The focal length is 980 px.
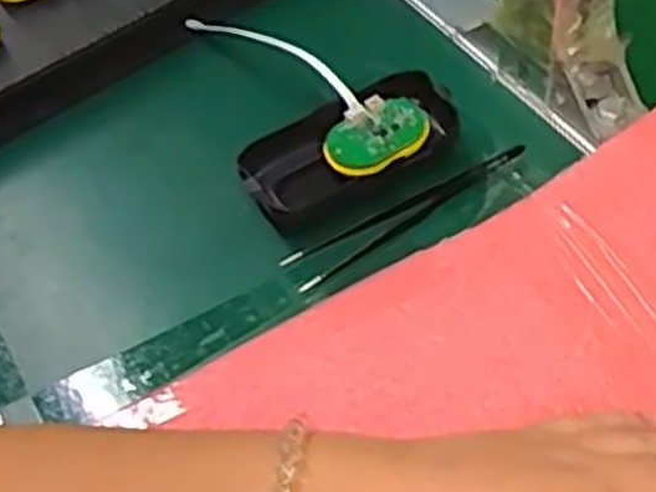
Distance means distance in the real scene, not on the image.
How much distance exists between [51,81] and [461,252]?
0.815ft

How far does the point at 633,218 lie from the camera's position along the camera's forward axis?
457mm

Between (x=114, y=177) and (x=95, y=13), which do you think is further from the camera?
(x=95, y=13)

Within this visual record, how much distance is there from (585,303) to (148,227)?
213 mm

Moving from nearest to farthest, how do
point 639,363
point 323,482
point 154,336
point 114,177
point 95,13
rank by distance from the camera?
1. point 323,482
2. point 639,363
3. point 154,336
4. point 114,177
5. point 95,13

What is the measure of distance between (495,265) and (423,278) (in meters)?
0.034

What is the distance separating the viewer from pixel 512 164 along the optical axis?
1.619 ft

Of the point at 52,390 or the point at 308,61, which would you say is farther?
the point at 308,61

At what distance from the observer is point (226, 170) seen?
491 mm

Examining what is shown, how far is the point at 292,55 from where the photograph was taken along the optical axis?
0.523m

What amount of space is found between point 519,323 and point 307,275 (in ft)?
0.338

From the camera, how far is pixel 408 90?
1.669 ft

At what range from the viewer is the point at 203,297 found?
0.466 m

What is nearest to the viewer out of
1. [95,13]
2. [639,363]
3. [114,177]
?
[639,363]

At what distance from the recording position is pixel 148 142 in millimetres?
521

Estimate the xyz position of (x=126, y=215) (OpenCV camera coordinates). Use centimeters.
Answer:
(-10.1, -1.5, 49.2)

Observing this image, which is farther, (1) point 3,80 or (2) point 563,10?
(1) point 3,80

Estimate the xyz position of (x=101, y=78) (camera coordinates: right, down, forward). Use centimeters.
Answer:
(-12.9, -9.5, 55.6)

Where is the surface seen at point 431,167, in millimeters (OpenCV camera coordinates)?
(52, -39, 488)

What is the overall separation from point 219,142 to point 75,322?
4.54 inches

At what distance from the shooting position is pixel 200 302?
46.5 cm

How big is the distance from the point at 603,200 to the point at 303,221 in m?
0.143

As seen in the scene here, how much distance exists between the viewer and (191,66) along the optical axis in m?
0.554
